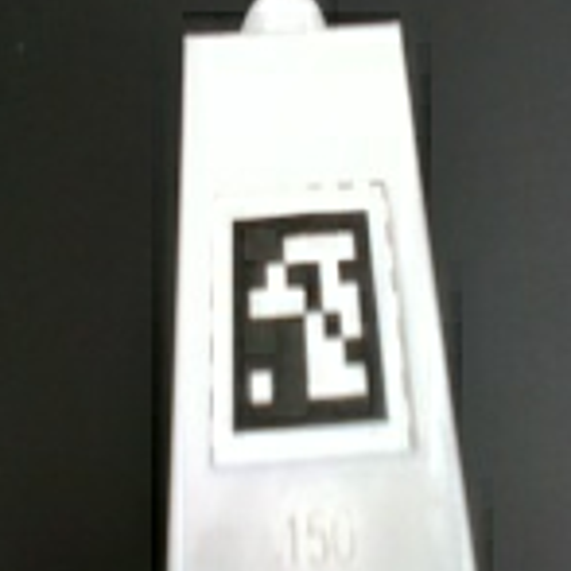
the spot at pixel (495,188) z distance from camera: 16.8 centimeters.
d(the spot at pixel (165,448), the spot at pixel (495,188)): 9.6 centimeters.
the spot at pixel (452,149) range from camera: 17.3 centimeters.
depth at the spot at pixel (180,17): 18.8 centimeters.
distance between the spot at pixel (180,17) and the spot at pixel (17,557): 10.0 centimeters.
